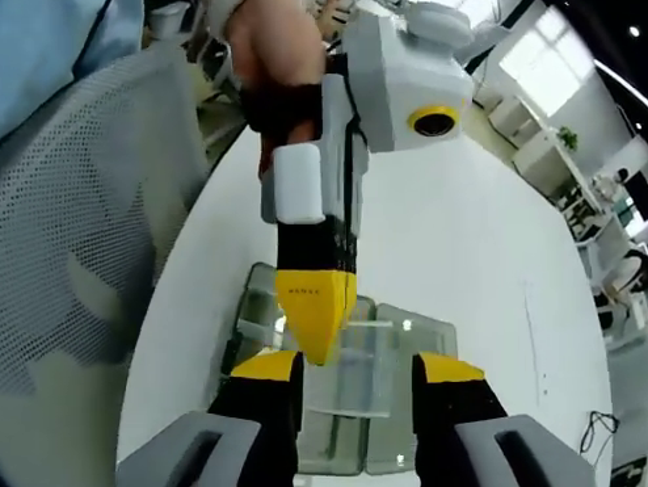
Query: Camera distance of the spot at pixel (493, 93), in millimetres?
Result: The spot at pixel (493, 93) lies at roughly 3518 millimetres from the camera.
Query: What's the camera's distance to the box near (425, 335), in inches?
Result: Looking through the camera, the box near (425, 335) is about 10.8 inches away.
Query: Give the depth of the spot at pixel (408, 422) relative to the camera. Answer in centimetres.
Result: The camera is separated from the spot at pixel (408, 422) by 21.6 centimetres.
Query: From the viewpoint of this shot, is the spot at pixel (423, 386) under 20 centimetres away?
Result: Yes.
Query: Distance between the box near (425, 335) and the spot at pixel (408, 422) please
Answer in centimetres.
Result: Between the box near (425, 335) and the spot at pixel (408, 422), the distance is 9.7 centimetres.
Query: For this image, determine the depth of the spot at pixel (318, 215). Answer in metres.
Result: The camera is separated from the spot at pixel (318, 215) by 0.108 metres.
